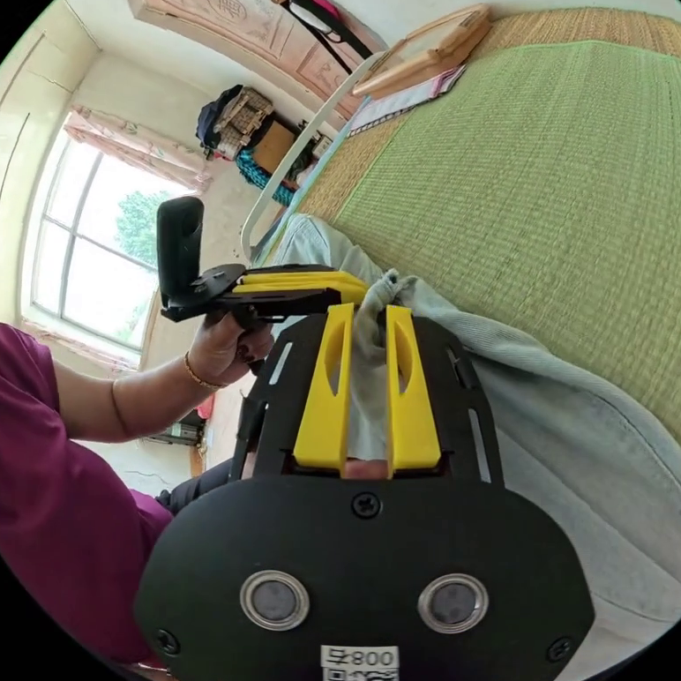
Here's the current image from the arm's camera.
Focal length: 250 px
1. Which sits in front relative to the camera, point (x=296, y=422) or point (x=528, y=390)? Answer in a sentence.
I'd say point (x=296, y=422).
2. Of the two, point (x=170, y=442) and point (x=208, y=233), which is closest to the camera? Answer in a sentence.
Point (x=208, y=233) sits closer.
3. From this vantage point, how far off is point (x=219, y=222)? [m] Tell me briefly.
Around 2.29 metres.
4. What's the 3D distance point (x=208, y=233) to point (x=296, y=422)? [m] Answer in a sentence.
I'd say 2.88 metres.
